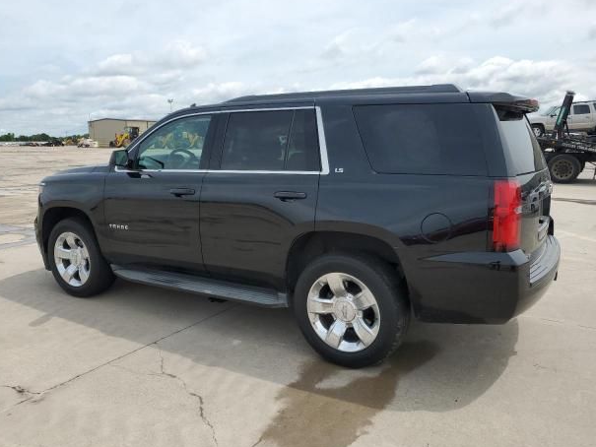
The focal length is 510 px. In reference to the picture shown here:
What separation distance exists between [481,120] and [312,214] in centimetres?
123

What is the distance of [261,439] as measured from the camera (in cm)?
277

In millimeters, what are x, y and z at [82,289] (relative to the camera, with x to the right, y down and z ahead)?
(-2108, 650, 5058)

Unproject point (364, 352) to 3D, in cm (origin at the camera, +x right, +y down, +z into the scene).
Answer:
(44, 87, 345)

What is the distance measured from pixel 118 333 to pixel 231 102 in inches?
83.3

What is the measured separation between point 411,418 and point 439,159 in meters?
1.55

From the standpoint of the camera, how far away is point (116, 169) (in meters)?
4.77

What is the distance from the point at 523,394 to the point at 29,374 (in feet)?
10.6

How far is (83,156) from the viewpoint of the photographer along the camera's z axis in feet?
134

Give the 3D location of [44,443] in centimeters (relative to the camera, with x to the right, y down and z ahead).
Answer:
(-134, 117, 275)

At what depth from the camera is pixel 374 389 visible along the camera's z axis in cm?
328

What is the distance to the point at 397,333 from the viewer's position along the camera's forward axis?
3.33 meters

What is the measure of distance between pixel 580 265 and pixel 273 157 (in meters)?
4.36

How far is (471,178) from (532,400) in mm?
1395

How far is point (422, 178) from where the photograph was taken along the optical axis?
3201 millimetres

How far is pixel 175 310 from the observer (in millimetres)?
4788

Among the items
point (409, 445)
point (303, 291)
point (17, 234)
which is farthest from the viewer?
point (17, 234)

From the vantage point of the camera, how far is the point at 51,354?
3836mm

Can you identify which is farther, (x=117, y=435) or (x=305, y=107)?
(x=305, y=107)

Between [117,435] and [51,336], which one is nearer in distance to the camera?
[117,435]

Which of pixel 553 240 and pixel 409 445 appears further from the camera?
pixel 553 240

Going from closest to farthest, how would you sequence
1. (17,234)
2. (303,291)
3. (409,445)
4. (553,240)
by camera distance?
1. (409,445)
2. (303,291)
3. (553,240)
4. (17,234)

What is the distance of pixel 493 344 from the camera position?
3.95 meters
